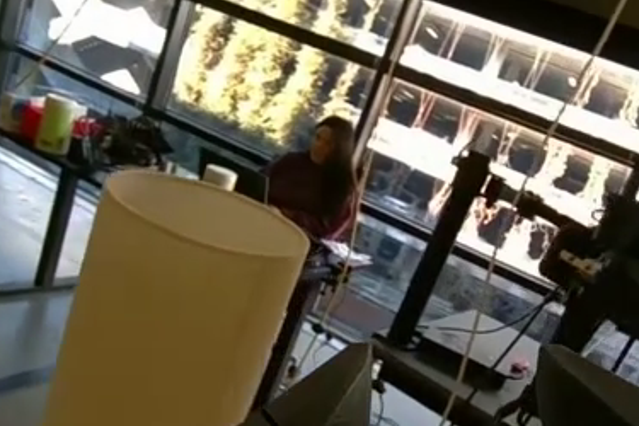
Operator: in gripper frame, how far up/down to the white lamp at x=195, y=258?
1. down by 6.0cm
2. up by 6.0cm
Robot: 1
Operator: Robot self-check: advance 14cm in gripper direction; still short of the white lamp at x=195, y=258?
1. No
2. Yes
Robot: 2
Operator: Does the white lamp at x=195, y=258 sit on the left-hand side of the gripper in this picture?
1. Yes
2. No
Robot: 1
